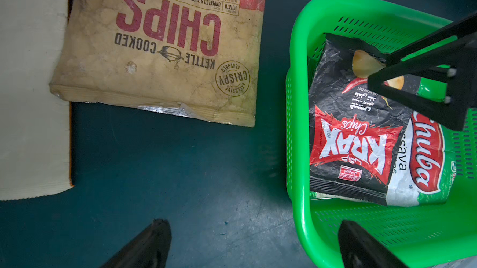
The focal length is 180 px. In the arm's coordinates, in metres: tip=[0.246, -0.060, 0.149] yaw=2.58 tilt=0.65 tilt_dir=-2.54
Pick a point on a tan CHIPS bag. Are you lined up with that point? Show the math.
Tan CHIPS bag: at (163, 36)
Going straight down, the gripper lands at: (223, 186)
Error right in the picture ≈ -0.074 m
Error up in the picture ≈ 0.164 m
Picture right, in the arm's axes = (cos(yaw), sin(yaw)) = (cos(2.58), sin(2.58)) = (-0.846, 0.533)
Picture up, in the arm's axes = (-sin(yaw), cos(yaw)) = (-0.533, -0.846)
Move = error right * picture right + error up * picture up = -0.074 * (-0.846, 0.533) + 0.164 * (-0.533, -0.846) = (-0.025, -0.178) m
Goal = tip + move = (0.246, -0.060) + (-0.025, -0.178) = (0.221, -0.238) m
Distance to move = sqrt((-0.025)^2 + (-0.178)^2) = 0.180 m
Lined up (within 0.02 m)? 0.180 >= 0.02, so no
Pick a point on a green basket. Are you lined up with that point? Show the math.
Green basket: at (430, 235)
Going straight down, the gripper lands at: (223, 186)
Error right in the picture ≈ 0.228 m
Error up in the picture ≈ -0.051 m
Picture right, in the arm's axes = (cos(yaw), sin(yaw)) = (cos(2.58), sin(2.58)) = (-0.846, 0.533)
Picture up, in the arm's axes = (-sin(yaw), cos(yaw)) = (-0.533, -0.846)
Move = error right * picture right + error up * picture up = 0.228 * (-0.846, 0.533) + (-0.051) * (-0.533, -0.846) = (-0.166, 0.165) m
Goal = tip + move = (0.246, -0.060) + (-0.166, 0.165) = (0.080, 0.105) m
Distance to move = sqrt((-0.166)^2 + 0.165^2) = 0.234 m
Lined up (within 0.02 m)? 0.234 >= 0.02, so no
